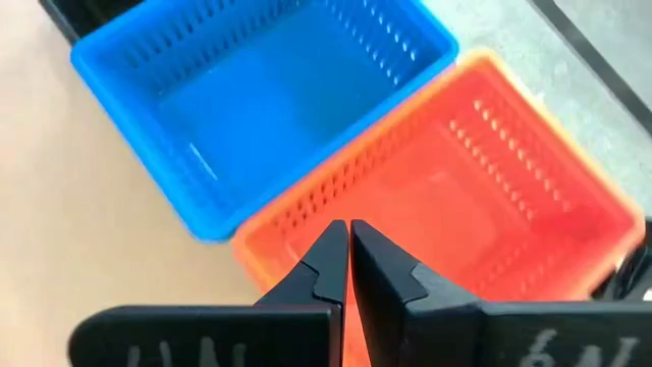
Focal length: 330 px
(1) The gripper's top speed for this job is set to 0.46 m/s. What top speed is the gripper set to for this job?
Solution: The gripper's top speed is set to 0.46 m/s.
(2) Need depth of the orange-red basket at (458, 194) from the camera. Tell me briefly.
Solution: I'd say 25.4 centimetres.
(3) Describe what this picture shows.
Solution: A robot gripper's dark jaws are seen from above, over two plastic baskets lying side by side on a tan and grey surface.
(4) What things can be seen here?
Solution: A blue plastic basket, an orange-red plastic basket, the black gripper jaws, and some partly visible dark objects at the edges.
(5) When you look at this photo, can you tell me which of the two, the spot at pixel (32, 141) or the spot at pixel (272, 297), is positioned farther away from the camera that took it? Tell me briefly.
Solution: The spot at pixel (32, 141) lies farther out.
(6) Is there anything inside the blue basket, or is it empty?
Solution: The blue basket looks empty.
